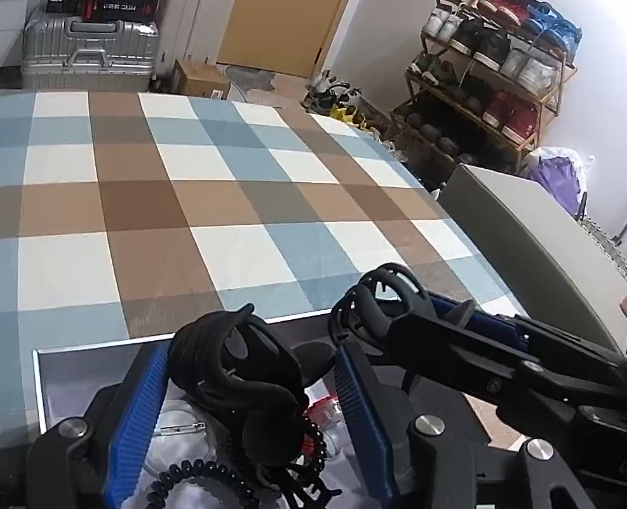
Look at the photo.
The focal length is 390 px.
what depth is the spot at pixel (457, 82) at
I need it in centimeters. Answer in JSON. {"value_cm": 148.1}
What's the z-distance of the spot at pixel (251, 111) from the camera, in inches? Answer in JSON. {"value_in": 19.5}
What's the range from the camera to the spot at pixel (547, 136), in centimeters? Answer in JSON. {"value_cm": 135.5}
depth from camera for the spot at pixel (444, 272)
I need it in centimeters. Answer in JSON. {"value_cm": 38.6}
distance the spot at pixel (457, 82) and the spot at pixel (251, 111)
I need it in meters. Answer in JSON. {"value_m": 1.328}
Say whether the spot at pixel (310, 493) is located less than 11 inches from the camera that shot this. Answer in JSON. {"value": true}
